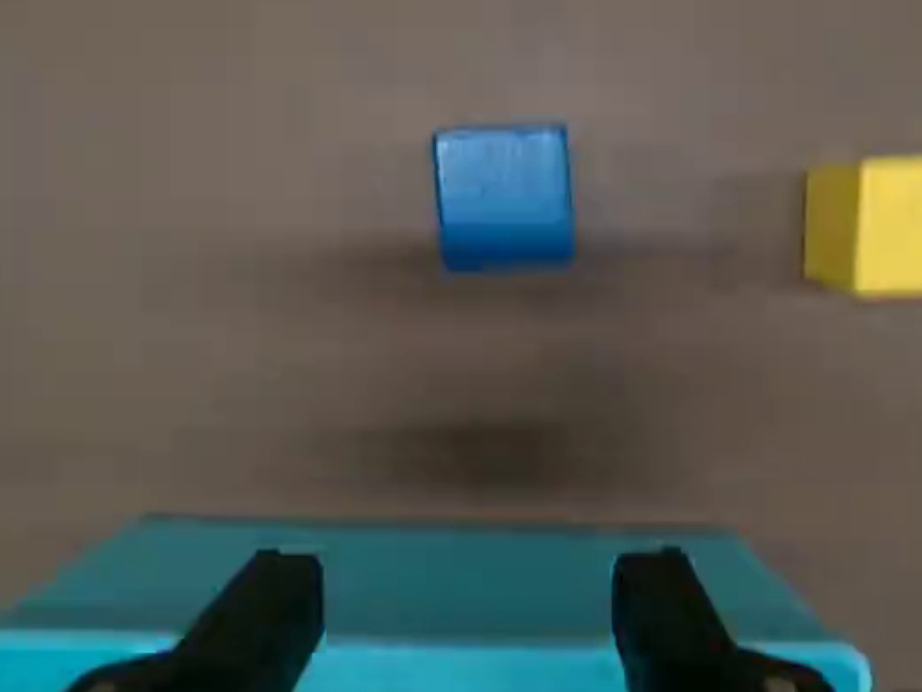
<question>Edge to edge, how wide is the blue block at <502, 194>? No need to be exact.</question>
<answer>Around 0.05 m across.</answer>
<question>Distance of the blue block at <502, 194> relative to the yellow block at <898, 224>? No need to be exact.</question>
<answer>It comes to 0.15 m.</answer>
